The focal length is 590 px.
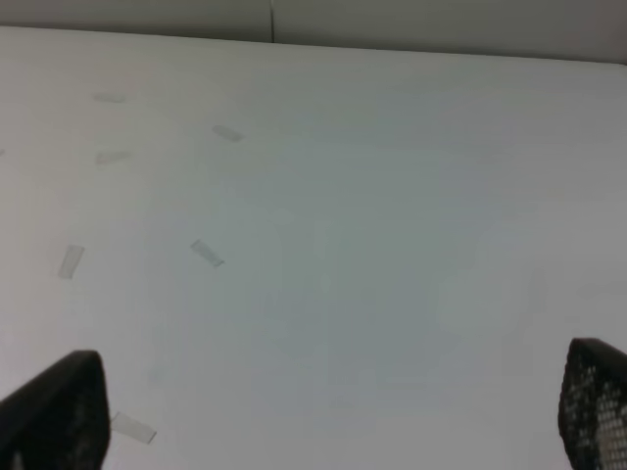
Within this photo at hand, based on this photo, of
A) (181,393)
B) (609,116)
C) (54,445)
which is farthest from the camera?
(609,116)

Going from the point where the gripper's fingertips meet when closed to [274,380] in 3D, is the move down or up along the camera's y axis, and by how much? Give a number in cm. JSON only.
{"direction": "down", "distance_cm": 6.4}

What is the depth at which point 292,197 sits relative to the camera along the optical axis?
0.51 meters

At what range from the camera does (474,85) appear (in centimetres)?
62.1

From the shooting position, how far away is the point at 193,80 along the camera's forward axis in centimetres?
61.5

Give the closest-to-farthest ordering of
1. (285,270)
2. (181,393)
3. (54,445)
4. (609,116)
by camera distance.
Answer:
(54,445)
(181,393)
(285,270)
(609,116)

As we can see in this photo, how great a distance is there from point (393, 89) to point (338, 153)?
4.62 inches

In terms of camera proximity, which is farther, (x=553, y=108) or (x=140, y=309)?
(x=553, y=108)

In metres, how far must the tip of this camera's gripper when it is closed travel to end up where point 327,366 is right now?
0.29

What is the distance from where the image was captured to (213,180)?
1.697 ft

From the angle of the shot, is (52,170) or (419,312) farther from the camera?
(52,170)

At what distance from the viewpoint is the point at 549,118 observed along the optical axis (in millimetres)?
586

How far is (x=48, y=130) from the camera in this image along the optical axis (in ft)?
1.82

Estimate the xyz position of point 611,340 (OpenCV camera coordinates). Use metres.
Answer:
(0.213, 0.072, 0.422)

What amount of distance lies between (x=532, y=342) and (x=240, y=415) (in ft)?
0.69

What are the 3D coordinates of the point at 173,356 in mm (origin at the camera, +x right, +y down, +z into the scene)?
(-92, 79, 396)

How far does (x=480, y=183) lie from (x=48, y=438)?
47.8cm

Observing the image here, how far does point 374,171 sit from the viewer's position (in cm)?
53.2

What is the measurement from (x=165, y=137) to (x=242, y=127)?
73 millimetres

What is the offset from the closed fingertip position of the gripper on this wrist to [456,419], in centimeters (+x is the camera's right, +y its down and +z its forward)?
(8.8, 8.5, 26.1)

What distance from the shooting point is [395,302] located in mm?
439

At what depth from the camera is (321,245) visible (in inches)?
18.63

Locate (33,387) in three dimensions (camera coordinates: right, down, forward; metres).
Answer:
(-0.046, 0.025, 0.099)

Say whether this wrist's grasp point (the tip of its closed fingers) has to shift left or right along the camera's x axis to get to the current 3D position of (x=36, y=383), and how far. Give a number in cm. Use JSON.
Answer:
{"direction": "left", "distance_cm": 5.1}

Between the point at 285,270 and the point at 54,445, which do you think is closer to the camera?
the point at 54,445

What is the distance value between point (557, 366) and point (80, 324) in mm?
329

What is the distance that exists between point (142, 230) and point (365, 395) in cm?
22.0
